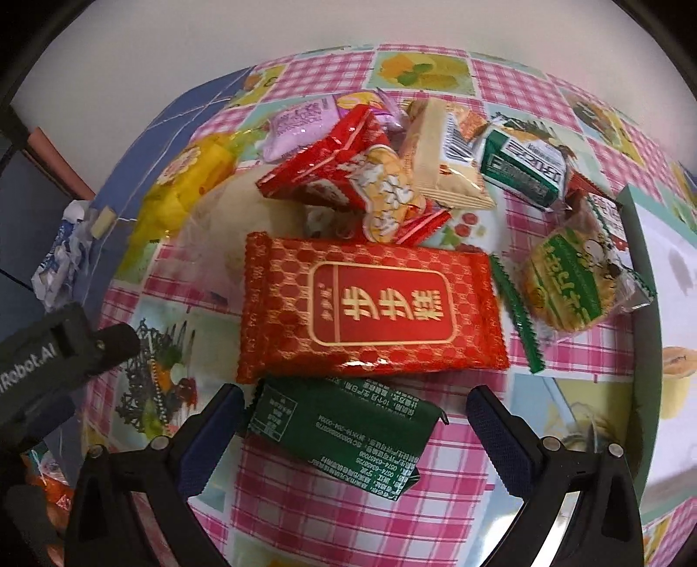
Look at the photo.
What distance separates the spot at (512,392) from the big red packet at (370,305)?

Roughly 8.2 cm in a straight line.

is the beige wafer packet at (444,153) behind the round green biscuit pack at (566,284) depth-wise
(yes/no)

Yes.

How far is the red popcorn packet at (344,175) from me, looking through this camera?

It's roughly 10.1 cm from the lens.

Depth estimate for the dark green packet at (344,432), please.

Close to 9.1 cm.

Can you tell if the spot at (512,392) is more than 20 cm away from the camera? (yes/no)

No.

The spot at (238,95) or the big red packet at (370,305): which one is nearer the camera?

The big red packet at (370,305) is closer.

